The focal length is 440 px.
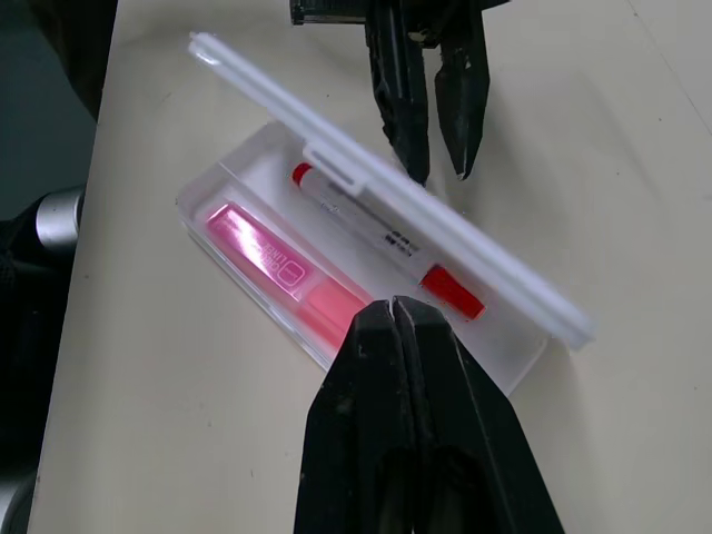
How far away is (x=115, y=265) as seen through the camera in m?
0.239

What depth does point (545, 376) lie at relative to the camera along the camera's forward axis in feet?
0.650

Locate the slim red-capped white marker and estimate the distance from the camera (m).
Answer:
[384,239], 0.228 m

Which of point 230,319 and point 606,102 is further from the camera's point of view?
point 606,102

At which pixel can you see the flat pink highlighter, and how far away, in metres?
(273, 273), 0.223 metres

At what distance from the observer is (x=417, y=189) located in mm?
146

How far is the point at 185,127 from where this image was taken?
0.905ft

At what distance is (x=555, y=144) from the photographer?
255 mm

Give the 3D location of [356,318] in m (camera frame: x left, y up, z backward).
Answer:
(-0.001, -0.009, -0.079)

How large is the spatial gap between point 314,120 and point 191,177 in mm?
128

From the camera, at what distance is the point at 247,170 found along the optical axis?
25.5 cm

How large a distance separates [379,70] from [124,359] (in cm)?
17.9

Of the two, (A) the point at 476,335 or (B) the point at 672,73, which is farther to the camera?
(B) the point at 672,73

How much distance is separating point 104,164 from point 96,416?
0.516ft

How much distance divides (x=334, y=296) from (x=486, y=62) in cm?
12.2

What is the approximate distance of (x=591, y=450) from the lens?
0.616 ft

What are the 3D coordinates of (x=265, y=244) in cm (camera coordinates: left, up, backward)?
(4.4, 1.2, -23.0)

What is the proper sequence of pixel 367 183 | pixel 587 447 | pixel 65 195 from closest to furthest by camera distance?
pixel 367 183 → pixel 587 447 → pixel 65 195

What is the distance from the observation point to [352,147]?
153 millimetres
